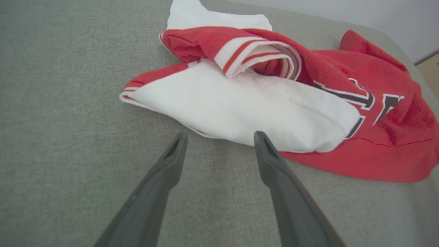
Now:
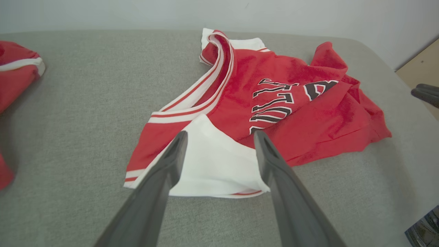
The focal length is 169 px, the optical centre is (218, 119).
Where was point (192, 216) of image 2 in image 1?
out of view
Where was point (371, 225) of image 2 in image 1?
out of view
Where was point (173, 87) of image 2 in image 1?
[93, 100]
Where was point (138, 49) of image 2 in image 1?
[50, 19]
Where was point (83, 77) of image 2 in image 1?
out of view
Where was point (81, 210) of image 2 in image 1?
out of view
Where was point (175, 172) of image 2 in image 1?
on the gripper
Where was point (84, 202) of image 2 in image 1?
out of view
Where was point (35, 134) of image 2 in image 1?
out of view
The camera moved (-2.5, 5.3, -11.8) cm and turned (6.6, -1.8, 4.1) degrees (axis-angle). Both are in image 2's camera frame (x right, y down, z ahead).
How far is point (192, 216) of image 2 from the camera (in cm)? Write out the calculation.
In image 1: out of view, so can't triangulate
Estimated depth ≈ 17.5 cm
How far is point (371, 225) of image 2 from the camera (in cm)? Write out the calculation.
In image 1: out of view, so can't triangulate
Estimated depth ≈ 21.5 cm
